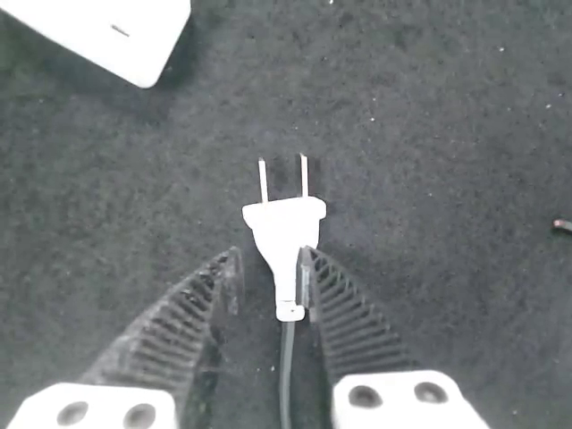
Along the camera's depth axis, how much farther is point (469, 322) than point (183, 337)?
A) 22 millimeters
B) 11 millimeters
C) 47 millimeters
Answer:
C
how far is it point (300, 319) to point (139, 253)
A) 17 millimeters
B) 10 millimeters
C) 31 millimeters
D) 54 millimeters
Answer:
D
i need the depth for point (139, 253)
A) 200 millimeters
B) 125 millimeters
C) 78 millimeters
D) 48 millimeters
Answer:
B
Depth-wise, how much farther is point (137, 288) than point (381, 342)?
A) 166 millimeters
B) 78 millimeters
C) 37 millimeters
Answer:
C
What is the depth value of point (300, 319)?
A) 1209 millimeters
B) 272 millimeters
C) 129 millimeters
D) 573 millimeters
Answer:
C
